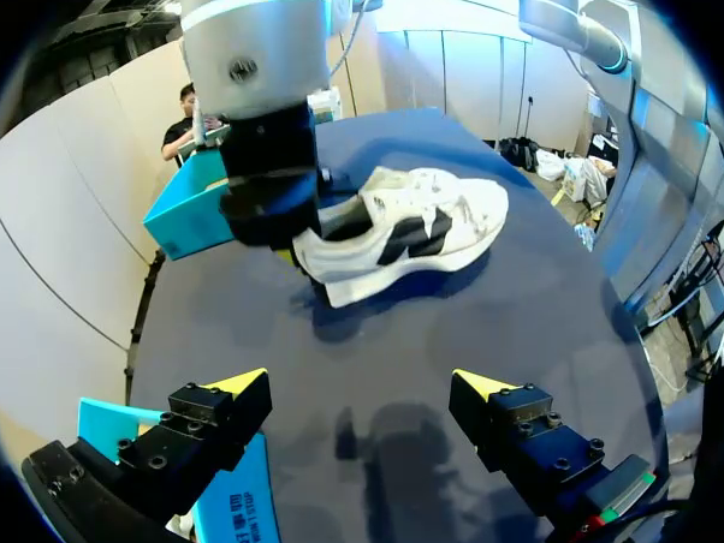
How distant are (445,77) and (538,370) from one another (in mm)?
2295

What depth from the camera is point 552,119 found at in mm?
1700

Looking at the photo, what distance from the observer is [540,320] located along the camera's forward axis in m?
0.310

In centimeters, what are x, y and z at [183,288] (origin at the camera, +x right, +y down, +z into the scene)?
(-39.1, 3.6, 45.7)

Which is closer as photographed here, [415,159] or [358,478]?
[358,478]

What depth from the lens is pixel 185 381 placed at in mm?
323

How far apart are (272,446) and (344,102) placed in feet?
7.880

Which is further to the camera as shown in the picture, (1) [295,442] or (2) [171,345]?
(2) [171,345]

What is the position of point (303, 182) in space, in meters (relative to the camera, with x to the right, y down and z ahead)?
(-0.040, -0.062, 0.165)

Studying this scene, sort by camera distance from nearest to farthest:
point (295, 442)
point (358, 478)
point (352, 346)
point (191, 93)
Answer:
point (358, 478) < point (295, 442) < point (352, 346) < point (191, 93)

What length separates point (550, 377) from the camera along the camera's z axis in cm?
25.4

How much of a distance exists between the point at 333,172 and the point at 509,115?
226.9 cm

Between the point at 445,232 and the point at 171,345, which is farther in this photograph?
the point at 171,345

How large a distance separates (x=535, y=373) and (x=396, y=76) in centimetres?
226.9

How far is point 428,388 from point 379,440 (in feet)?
0.291

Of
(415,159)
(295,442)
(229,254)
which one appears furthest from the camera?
(415,159)

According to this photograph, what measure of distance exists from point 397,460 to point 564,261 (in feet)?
1.423

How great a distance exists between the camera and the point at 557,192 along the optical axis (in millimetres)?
1668

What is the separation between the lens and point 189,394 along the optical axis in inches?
2.48

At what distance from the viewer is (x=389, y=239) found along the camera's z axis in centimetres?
26.4

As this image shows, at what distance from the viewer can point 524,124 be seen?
183.5 cm

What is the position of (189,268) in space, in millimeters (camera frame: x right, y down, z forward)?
(-402, -9, 495)

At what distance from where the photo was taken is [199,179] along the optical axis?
2.271 feet
